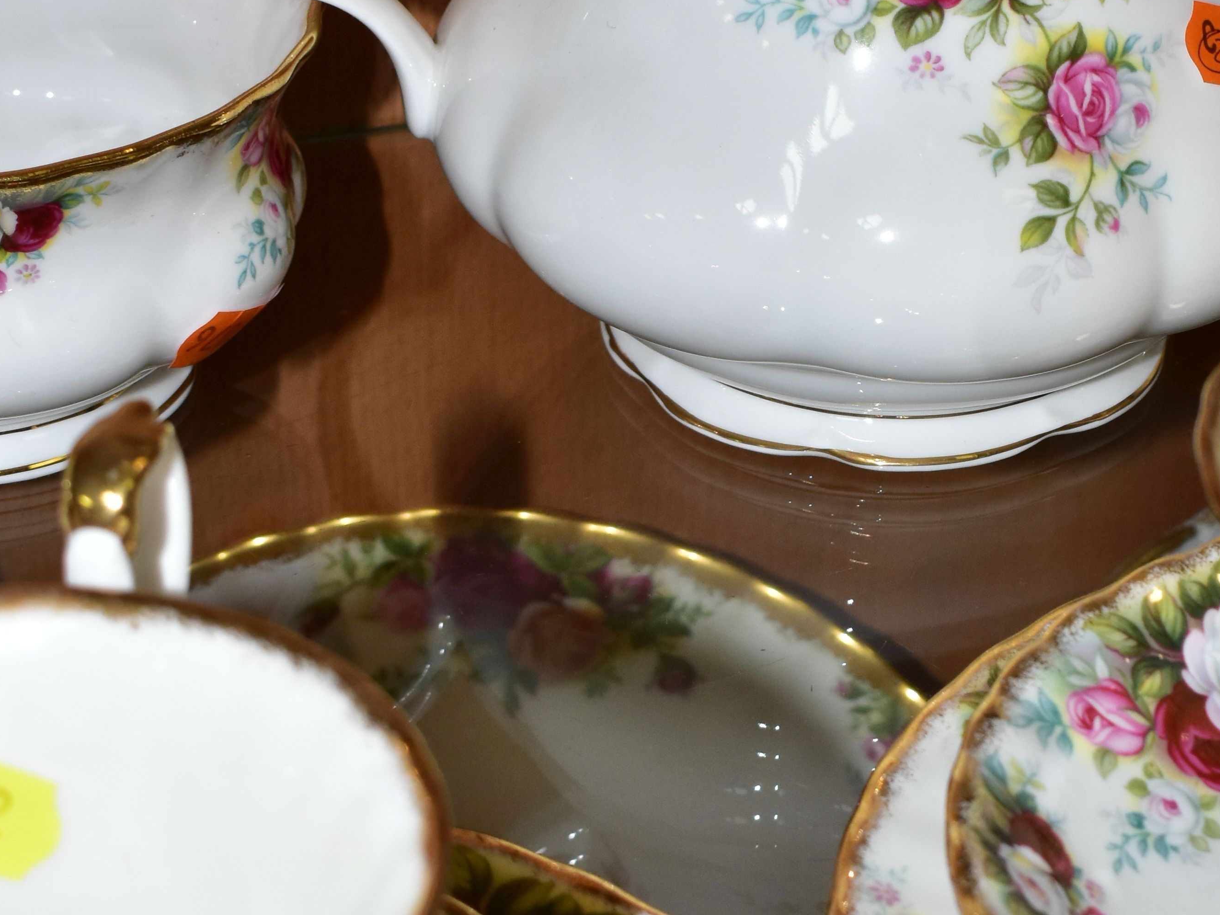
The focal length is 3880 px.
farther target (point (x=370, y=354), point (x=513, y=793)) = Point (x=370, y=354)
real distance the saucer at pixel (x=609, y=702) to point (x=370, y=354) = 105 millimeters
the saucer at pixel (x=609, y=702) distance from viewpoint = 608 millimeters
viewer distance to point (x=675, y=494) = 650 millimeters
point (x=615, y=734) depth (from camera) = 602 millimeters
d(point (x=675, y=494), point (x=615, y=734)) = 60 millimeters
